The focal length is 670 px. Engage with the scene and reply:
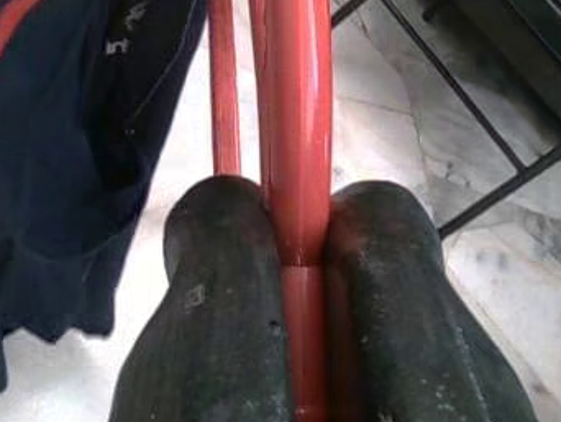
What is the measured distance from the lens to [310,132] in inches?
3.29

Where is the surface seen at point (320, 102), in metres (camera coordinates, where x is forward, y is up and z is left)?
(0.084, 0.014, -0.005)

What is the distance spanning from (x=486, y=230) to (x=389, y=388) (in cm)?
125.6

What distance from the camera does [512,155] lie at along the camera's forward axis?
108.1cm

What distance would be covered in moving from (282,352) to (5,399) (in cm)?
76.4

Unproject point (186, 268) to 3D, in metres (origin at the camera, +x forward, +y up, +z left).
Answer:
(0.073, -0.006, 0.011)

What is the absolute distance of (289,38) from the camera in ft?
0.27

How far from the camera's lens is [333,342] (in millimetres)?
76

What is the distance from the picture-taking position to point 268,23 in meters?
0.08

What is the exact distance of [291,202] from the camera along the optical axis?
83mm

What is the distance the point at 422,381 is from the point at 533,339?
1.22 metres

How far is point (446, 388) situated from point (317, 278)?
0.03 m

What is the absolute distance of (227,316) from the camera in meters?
0.06

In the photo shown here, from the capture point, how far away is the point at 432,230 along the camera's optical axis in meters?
0.09

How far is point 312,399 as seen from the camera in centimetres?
7.5

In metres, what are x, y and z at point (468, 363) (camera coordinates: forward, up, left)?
(0.064, -0.014, -0.018)
